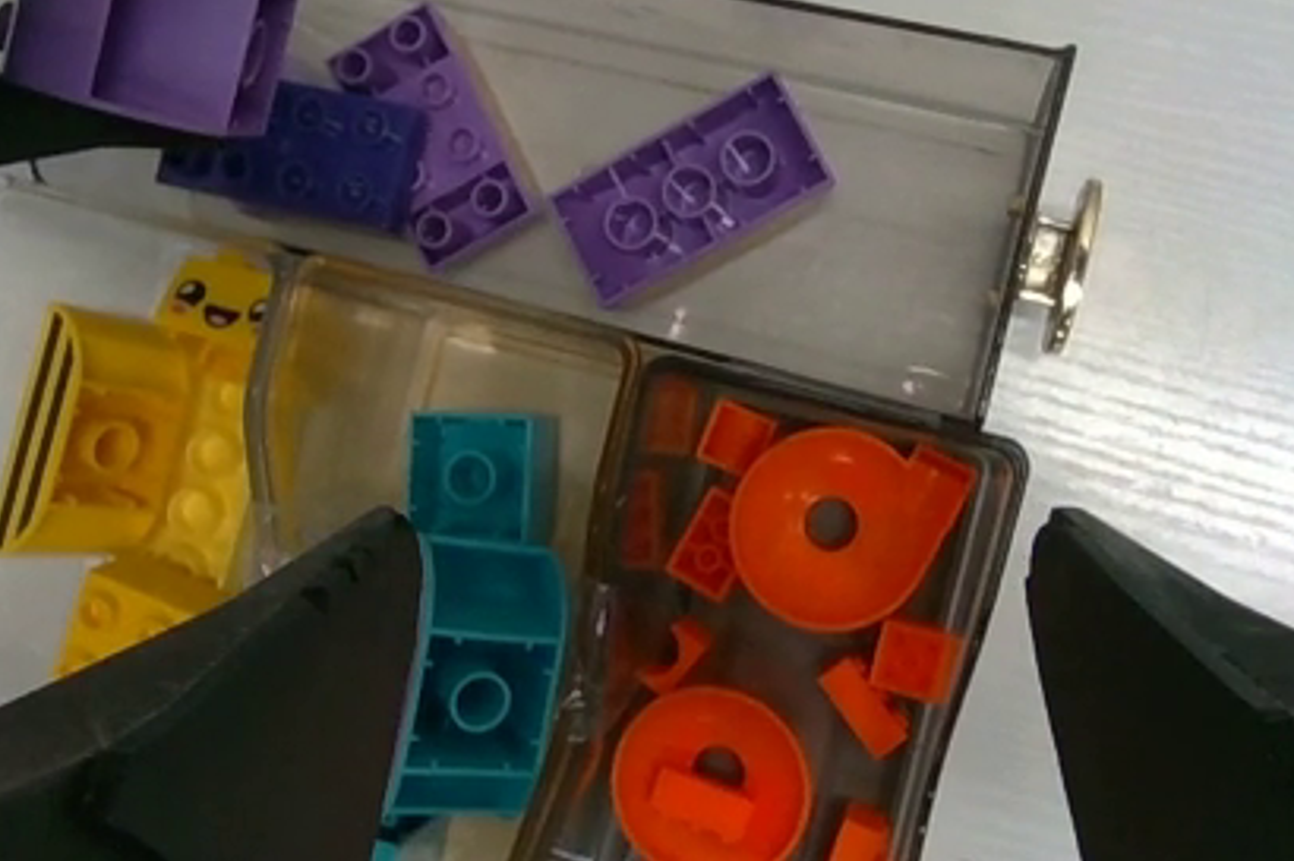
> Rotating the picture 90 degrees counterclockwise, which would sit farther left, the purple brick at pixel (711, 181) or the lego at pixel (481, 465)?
The purple brick
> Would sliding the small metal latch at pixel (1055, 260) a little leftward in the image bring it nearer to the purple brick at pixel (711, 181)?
Yes
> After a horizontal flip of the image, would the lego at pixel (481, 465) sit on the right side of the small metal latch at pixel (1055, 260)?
Yes
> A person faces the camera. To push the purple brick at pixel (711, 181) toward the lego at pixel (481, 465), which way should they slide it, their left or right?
Right
